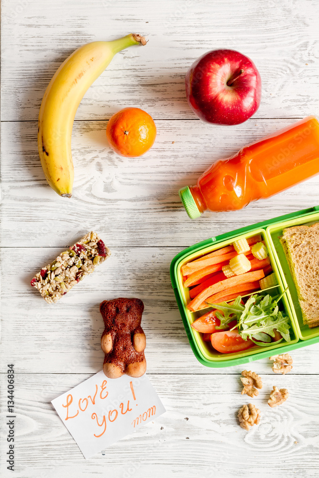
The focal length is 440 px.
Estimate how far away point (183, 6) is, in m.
0.476
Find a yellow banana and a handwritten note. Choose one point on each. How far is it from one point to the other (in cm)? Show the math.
Yellow banana: at (68, 106), depth ≈ 45.4 cm
Handwritten note: at (106, 410), depth ≈ 48.4 cm
Gap across the image ≈ 33.0 cm
Depth gap = 48.4 - 45.4 = 3.0 cm
Distance = √(gap across the image² + depth gap²) = √(33.0² + 3.0²) = 33.1 cm
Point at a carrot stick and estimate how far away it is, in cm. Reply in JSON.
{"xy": [224, 286], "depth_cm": 44.3}
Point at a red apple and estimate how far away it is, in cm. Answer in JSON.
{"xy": [223, 87], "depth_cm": 42.4}
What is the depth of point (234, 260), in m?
0.436
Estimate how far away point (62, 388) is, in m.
0.491
